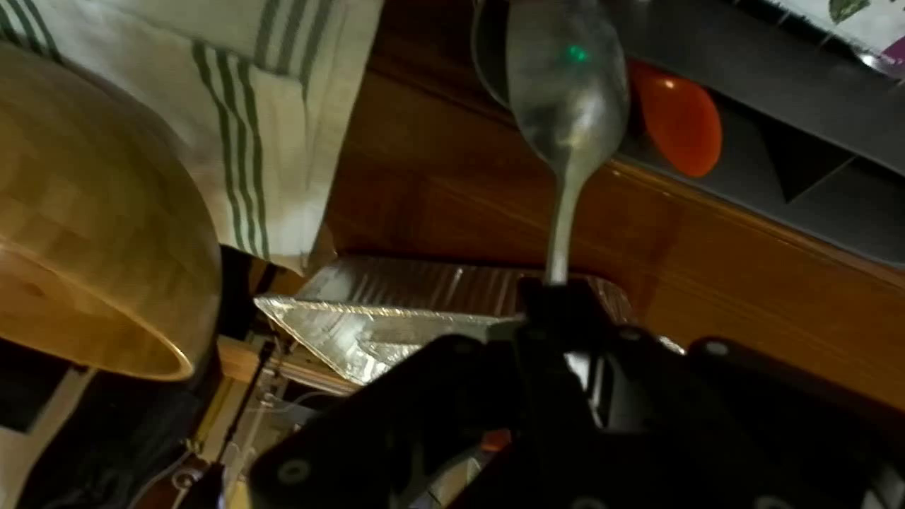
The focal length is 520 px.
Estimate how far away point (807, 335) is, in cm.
40.6
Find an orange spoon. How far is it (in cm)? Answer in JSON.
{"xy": [681, 123], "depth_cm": 24.0}
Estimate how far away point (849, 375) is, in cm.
44.8
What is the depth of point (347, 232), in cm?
41.9
